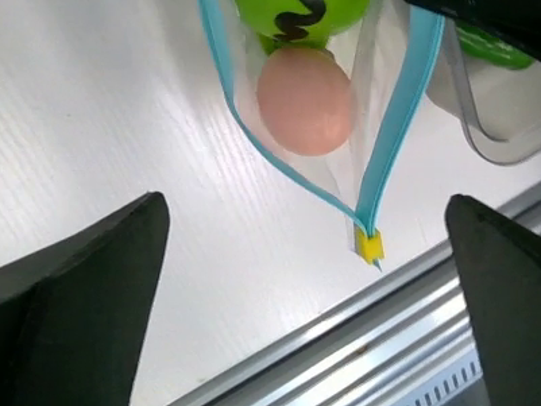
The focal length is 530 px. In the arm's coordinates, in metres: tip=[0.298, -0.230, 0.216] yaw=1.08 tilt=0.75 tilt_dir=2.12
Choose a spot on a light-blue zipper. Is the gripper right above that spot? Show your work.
Light-blue zipper: pixel (425, 26)
Going straight down, the gripper lands at: (175, 99)
Offset right in the picture ~ 0.063 m
Offset up in the picture ~ 0.050 m
Picture right, in the arm's axes = (cos(yaw), sin(yaw)) = (cos(1.08), sin(1.08)) = (0.471, 0.882)
Picture up, in the arm's axes = (-sin(yaw), cos(yaw)) = (-0.882, 0.471)
Move = offset right * picture right + offset up * picture up = 0.063 * (0.471, 0.882) + 0.050 * (-0.882, 0.471) = (-0.014, 0.079) m
Target = tip + move = (0.298, -0.230) + (-0.014, 0.079) = (0.284, -0.151) m
Length of the move = sqrt((-0.014)**2 + 0.079**2) = 0.080 m
Lined up (within 0.02 m)? 0.080 >= 0.02, so no
